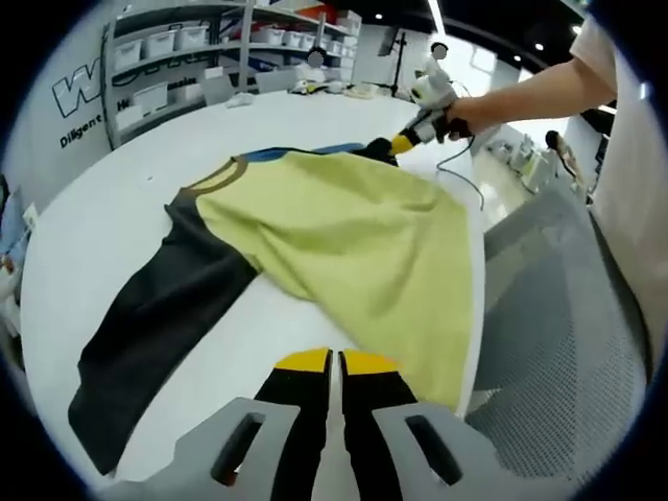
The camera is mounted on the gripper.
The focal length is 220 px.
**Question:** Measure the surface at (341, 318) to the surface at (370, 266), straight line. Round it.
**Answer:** It comes to 7 cm.

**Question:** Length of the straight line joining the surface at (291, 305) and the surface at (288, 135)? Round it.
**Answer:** Roughly 45 cm.

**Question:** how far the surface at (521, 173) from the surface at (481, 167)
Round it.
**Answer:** It comes to 141 cm.

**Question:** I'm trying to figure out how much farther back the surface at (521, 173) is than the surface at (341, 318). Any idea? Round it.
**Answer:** 305 cm, approximately.

